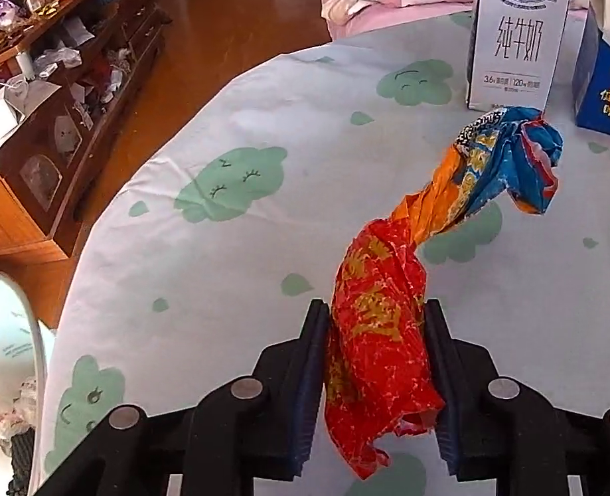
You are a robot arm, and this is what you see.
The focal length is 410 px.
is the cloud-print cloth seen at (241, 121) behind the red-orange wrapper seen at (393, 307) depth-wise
yes
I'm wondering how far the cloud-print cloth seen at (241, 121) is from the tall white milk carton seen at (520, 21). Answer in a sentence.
It comes to 184mm.
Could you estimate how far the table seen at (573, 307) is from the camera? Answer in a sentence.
The camera is 152mm from the table seen at (573, 307).
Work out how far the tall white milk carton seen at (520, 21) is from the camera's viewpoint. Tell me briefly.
Maybe 184mm.
